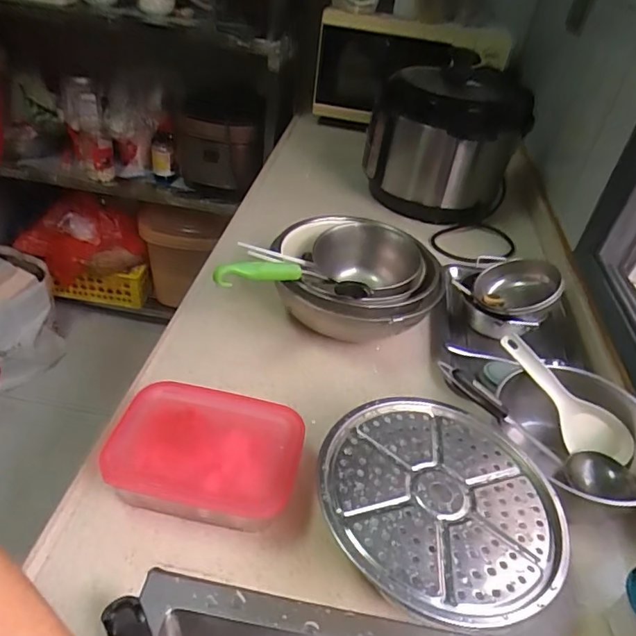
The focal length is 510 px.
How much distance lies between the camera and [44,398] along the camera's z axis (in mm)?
1513

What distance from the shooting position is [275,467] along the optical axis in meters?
0.480

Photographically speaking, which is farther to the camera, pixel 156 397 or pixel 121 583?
pixel 156 397

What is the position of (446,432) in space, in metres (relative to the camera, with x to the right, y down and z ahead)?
(0.124, 0.110, 0.494)

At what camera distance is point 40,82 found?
1.258 meters

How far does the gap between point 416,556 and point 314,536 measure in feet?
0.435

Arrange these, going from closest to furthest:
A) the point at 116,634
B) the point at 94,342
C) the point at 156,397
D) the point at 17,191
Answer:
the point at 116,634, the point at 156,397, the point at 17,191, the point at 94,342

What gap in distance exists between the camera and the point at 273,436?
1.654 ft

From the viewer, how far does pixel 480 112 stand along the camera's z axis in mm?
889

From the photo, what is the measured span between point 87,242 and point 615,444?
4.667 feet

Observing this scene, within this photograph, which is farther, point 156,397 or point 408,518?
point 156,397

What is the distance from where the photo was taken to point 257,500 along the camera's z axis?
448 mm

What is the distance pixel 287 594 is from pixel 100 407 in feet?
4.151

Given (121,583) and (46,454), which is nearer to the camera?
(121,583)

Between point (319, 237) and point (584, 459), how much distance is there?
1.435 ft

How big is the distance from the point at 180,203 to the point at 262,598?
46.14 inches

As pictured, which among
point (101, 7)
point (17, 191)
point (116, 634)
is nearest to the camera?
point (116, 634)

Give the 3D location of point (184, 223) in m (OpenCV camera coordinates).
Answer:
(-0.379, -0.269, 1.452)

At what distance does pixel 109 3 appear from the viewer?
104.9 cm

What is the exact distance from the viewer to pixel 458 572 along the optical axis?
14.93 inches

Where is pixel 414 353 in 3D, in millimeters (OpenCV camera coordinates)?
(134, 48, 707)

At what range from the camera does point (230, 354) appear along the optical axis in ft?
2.208

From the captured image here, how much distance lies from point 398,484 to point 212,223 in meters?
1.163
